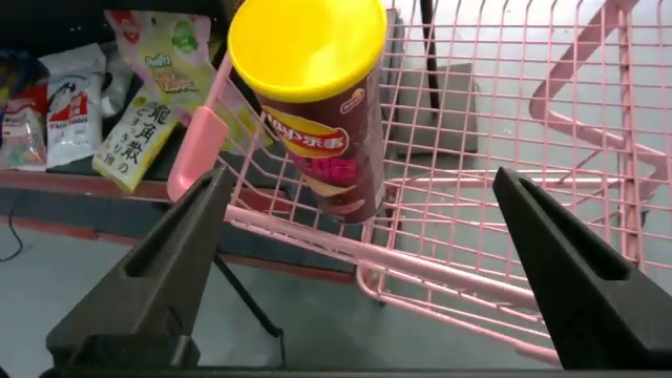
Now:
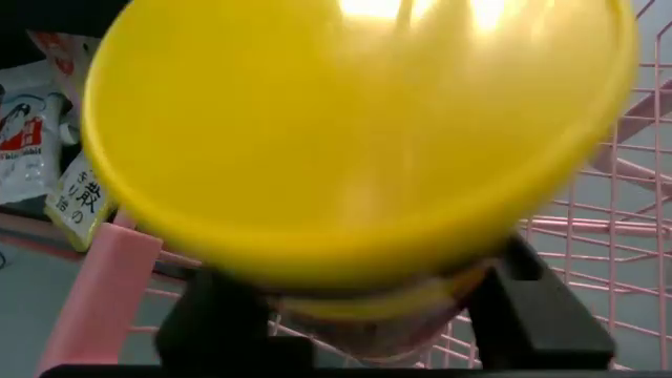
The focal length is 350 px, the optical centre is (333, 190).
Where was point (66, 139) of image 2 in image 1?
[107, 110]
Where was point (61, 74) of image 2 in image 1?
[128, 44]
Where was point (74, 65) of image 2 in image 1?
[139, 35]
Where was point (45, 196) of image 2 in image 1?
[92, 156]
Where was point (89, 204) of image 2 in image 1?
[133, 157]
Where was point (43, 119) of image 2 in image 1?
[88, 93]
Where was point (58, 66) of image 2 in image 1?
[126, 38]
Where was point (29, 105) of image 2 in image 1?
[75, 83]
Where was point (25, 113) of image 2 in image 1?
[72, 90]
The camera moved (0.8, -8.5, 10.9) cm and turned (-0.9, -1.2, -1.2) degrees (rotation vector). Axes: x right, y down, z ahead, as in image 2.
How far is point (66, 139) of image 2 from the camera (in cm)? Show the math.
Match in image 1: (107, 110)
Lens distortion: small
With the camera's turn undone = (107, 110) rotated by (0.9, 1.2, 1.2) degrees = (118, 101)
Shift in x = 118 - 66 = 52 px
Pixels from centre = 118 - 333 = -215 px
Depth = (focal length * move right - pixels from centre * move ahead) / shift = (350 * 0.8 - (-215) * 10.9) / 52 = (280 - (-2343.5)) / 52 = 2623.5 / 52 = 50.5 cm
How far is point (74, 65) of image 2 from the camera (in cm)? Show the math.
Match in image 1: (139, 35)
Lens distortion: small
With the camera's turn undone = (139, 35) rotated by (0.9, 1.2, 1.2) degrees = (150, 26)
Shift in x = 150 - 74 = 76 px
Pixels from centre = 150 - 333 = -183 px
Depth = (focal length * move right - pixels from centre * move ahead) / shift = (350 * 0.8 - (-183) * 10.9) / 76 = (280 - (-1994.7)) / 76 = 2274.7 / 76 = 29.9 cm
